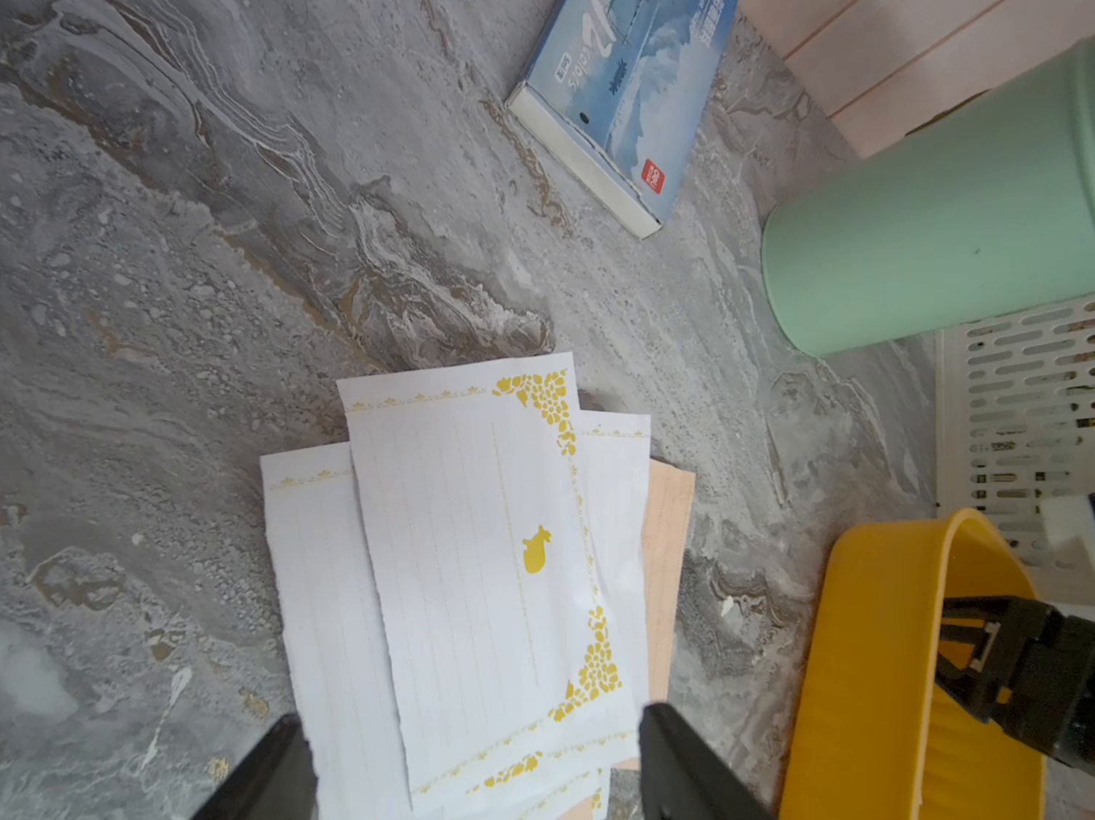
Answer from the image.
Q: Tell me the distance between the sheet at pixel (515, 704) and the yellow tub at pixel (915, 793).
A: Best guess: 0.19 meters.
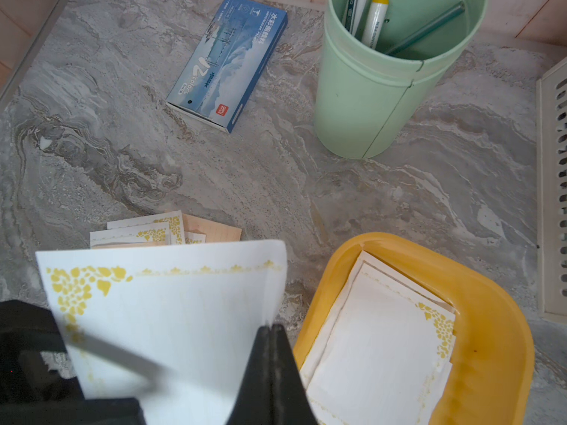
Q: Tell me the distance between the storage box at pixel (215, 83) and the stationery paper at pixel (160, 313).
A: Best guess: 0.31 meters.
